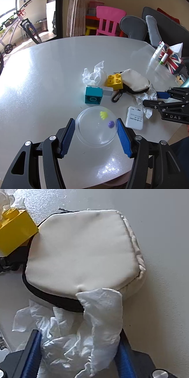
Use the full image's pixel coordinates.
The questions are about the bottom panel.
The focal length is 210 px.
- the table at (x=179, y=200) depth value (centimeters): 19
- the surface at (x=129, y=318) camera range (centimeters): 14
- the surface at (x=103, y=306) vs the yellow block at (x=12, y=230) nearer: surface at (x=103, y=306)
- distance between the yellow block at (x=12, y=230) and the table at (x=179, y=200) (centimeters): 16
